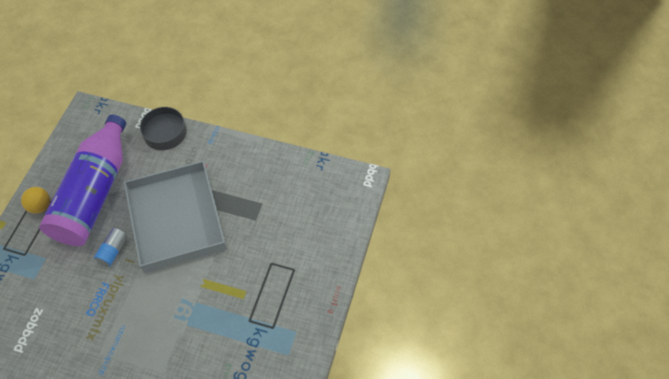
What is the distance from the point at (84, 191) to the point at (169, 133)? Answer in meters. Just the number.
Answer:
0.177
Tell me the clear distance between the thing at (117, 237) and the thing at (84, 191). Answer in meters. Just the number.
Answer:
0.022
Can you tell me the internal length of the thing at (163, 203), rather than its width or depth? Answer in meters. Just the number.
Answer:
0.142
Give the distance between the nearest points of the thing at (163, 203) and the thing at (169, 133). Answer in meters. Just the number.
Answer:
0.053
